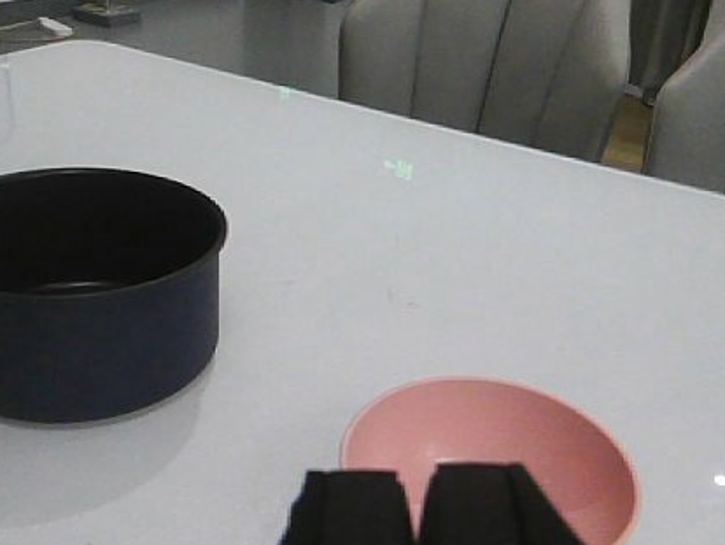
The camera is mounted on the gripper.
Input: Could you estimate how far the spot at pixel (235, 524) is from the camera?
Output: 421 millimeters.
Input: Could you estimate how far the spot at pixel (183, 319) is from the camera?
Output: 484 millimeters.
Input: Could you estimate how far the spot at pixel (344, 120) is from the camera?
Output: 986 millimeters.
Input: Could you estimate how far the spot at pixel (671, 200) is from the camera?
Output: 851 millimeters.
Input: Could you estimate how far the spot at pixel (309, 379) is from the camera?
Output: 533 millimeters.
